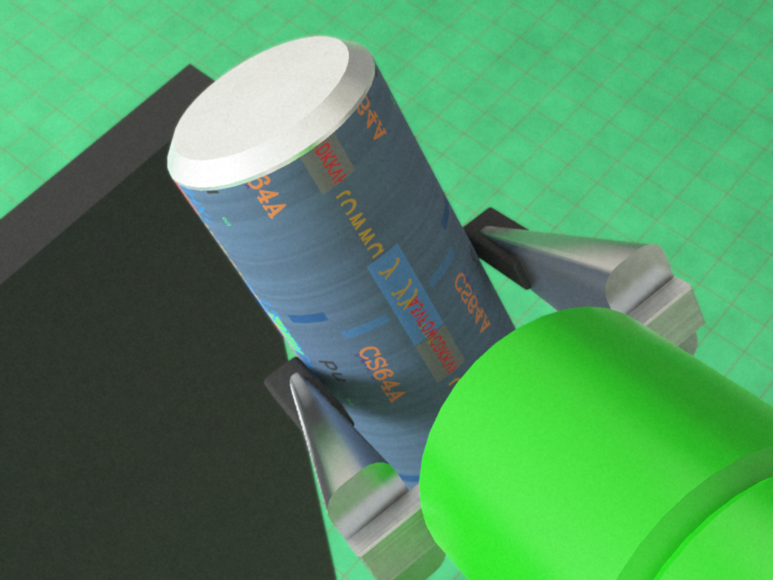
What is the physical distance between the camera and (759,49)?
5.128ft

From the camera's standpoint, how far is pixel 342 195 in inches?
9.59

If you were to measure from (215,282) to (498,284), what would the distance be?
0.930 m

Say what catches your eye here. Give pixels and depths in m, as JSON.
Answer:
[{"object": "can", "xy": [341, 234], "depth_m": 0.248}]

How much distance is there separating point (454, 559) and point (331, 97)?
3.87 inches

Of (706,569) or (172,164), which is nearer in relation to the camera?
(706,569)

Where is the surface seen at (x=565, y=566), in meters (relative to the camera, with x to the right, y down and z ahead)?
(0.028, 0.044, 0.180)

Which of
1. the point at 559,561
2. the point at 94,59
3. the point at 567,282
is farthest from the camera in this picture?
the point at 94,59

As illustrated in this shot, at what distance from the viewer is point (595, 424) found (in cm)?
18.9

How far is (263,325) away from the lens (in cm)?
53.5

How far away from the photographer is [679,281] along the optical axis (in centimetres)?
24.2

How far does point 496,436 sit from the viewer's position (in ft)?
0.660

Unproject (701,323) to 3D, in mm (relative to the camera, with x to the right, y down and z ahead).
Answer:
(68, 7, 245)

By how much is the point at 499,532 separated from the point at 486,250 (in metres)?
0.104

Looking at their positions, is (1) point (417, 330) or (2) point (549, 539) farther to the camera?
(1) point (417, 330)

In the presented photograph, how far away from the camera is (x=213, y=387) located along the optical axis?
531 mm

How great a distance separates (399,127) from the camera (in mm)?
255

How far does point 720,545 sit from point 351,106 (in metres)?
0.122
